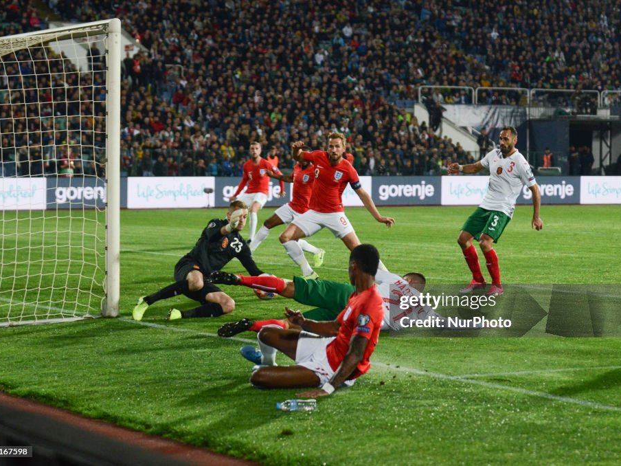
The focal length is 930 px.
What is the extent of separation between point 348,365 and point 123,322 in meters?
4.46

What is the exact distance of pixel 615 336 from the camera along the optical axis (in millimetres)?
9131

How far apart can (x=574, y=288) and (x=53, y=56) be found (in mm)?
24775

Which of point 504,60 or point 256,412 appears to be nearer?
point 256,412

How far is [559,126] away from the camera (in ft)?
130

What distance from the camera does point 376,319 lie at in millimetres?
6308

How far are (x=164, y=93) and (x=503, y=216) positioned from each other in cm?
2524

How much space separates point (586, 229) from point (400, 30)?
21715 mm

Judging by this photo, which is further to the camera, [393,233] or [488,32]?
[488,32]

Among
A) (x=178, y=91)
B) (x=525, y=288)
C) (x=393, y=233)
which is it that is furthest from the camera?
(x=178, y=91)

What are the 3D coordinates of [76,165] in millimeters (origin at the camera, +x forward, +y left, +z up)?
(28707, 7232, 2071)

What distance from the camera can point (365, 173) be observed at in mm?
34854

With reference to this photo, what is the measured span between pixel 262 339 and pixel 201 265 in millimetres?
3752

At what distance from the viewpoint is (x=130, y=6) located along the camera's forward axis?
37.6 meters

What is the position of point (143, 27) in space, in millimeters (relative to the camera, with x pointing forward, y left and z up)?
(37202, 6707, 8224)

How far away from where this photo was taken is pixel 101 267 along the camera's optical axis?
15579 millimetres

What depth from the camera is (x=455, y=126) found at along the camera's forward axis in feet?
128

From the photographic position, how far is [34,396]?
671cm

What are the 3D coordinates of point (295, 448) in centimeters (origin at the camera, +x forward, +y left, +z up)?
(531, 8, -124)

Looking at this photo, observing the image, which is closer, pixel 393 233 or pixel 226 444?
pixel 226 444

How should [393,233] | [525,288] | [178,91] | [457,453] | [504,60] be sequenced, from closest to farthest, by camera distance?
[457,453], [525,288], [393,233], [178,91], [504,60]

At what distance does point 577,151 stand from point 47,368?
3651 cm

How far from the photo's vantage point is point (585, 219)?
89.5ft
